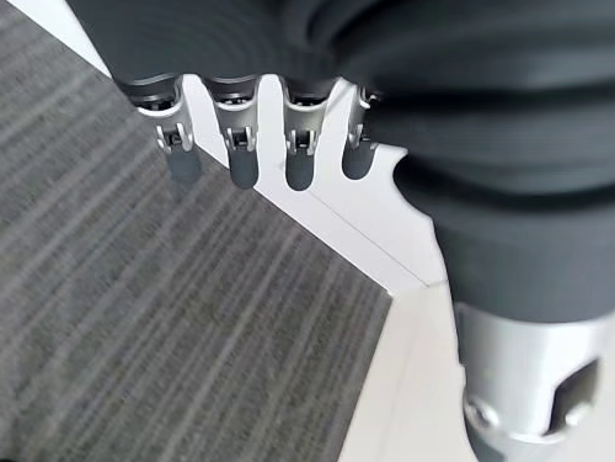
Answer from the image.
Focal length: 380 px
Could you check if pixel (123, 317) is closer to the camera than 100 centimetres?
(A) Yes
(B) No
(A)
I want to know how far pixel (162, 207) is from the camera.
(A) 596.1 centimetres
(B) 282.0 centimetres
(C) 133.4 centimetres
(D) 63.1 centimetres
(D)
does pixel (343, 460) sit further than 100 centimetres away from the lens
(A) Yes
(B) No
(B)
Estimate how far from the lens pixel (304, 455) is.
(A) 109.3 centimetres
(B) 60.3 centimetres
(B)
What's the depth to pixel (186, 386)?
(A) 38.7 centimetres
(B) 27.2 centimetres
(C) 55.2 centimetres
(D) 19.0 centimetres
(C)
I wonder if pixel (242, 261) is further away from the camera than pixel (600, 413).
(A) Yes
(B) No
(A)
